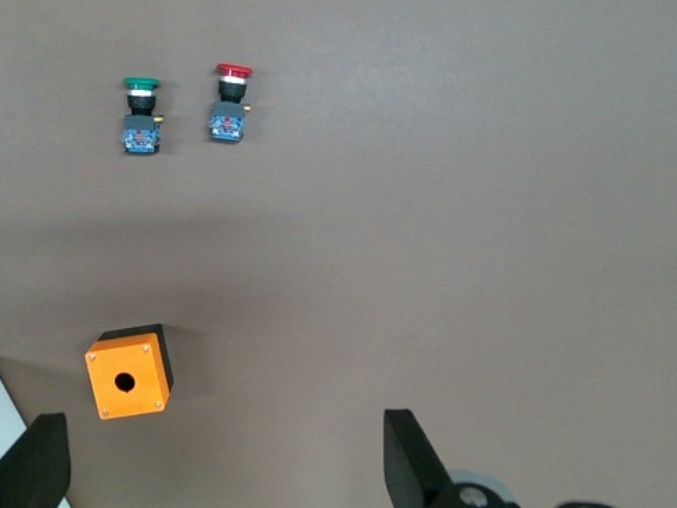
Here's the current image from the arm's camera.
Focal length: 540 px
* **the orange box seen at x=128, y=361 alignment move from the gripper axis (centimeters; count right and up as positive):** (-12.8, -13.3)
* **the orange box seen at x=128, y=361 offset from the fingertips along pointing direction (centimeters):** 39.5
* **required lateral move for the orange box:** left
